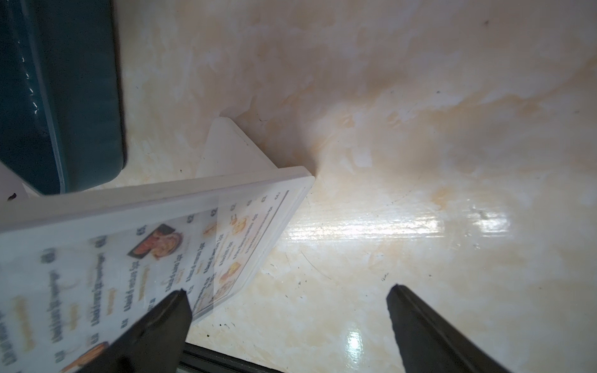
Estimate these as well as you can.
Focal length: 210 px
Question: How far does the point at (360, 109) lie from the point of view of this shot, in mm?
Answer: Roughly 152 mm from the viewpoint.

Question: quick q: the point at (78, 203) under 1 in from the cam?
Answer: No.

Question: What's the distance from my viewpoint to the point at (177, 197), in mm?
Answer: I'd estimate 86 mm.

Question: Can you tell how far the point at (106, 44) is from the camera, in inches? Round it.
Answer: It's about 8 in away.

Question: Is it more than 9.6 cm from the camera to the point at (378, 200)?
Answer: Yes.

